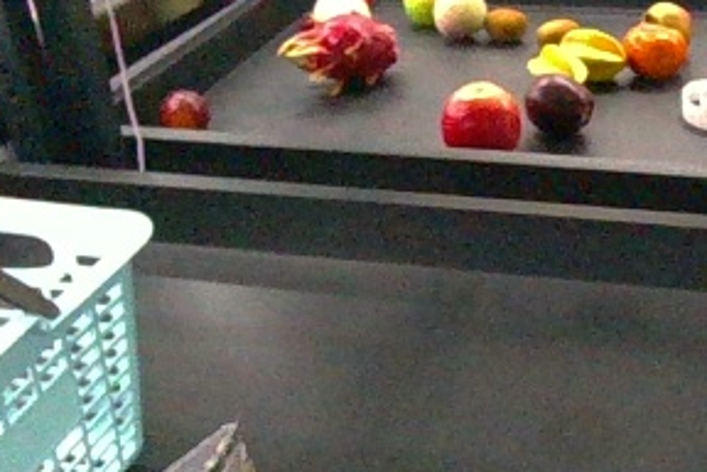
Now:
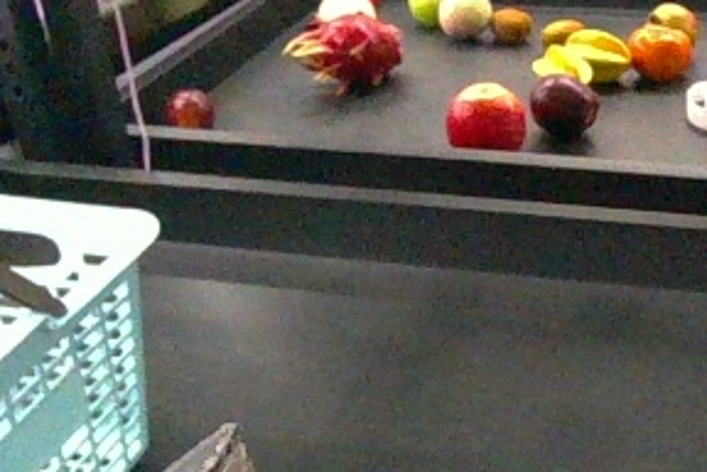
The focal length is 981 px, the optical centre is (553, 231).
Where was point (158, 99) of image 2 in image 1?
[152, 100]
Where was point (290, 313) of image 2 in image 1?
[287, 314]
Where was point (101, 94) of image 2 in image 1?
[95, 96]
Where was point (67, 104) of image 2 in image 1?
[61, 105]
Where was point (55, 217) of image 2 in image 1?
[48, 219]
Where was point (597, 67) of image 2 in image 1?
[592, 66]
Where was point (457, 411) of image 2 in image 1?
[453, 411]
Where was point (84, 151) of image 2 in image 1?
[78, 152]
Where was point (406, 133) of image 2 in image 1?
[401, 133]
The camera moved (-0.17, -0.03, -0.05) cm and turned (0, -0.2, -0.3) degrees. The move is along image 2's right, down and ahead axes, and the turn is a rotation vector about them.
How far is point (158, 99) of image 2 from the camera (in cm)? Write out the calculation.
Match in image 1: (152, 100)
Lens distortion: small
Without the rotation = (152, 100) rotated by (0, 0.2, 0.3) degrees = (157, 98)
Disparity in x = 157 − 158 = -1 px, too small to triangulate
Estimated depth ≈ 119.4 cm
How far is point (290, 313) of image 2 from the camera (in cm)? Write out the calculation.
Match in image 1: (287, 314)
Lens distortion: small
Without the rotation = (287, 314) rotated by (0, 0.2, 0.3) degrees = (290, 313)
Disparity in x = 290 − 290 = 0 px, too small to triangulate
Estimated depth ≈ 88.7 cm
